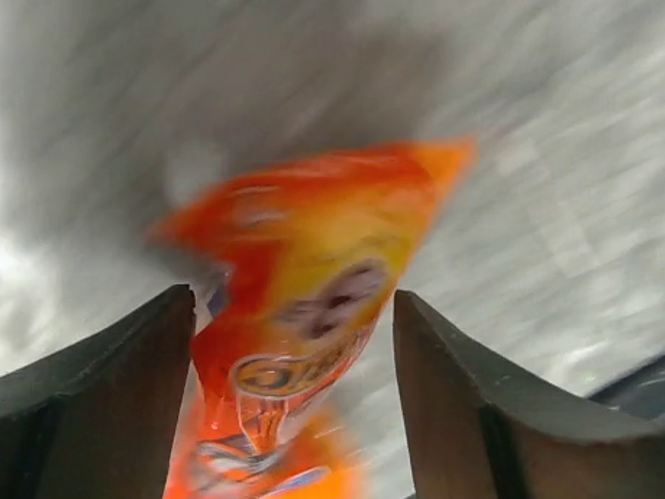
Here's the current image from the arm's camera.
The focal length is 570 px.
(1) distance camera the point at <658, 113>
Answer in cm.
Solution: Around 16.8 centimetres
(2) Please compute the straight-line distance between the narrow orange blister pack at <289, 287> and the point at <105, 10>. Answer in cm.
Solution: Around 6.5 centimetres
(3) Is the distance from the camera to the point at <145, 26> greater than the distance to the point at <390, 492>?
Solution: No
